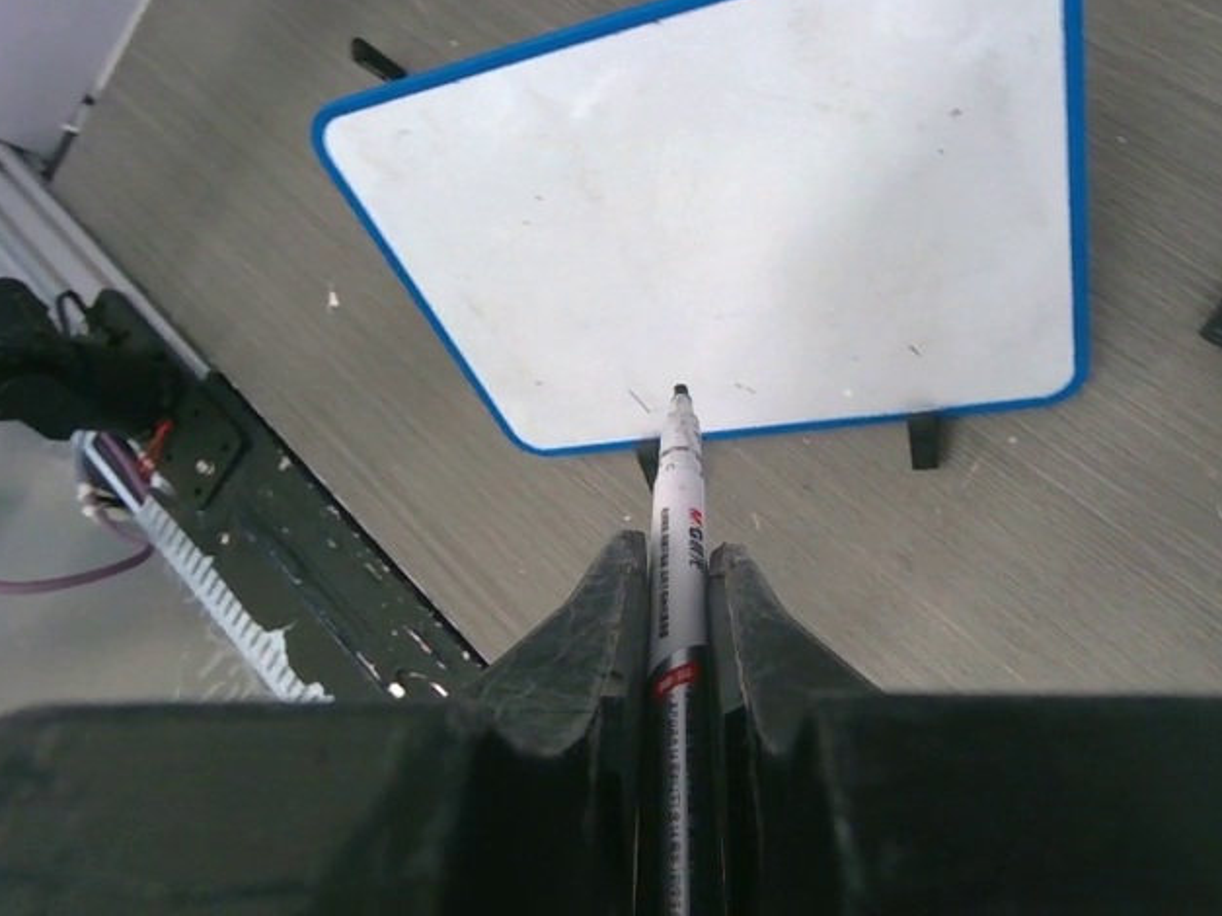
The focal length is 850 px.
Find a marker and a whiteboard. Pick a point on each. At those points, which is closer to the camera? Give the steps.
Marker: pixel (683, 780), depth ≈ 10.3 cm
Whiteboard: pixel (729, 195), depth ≈ 33.7 cm
Depths: 10.3 < 33.7
Closer: marker
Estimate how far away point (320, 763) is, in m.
0.033
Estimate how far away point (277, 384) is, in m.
0.590
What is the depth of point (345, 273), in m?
0.573
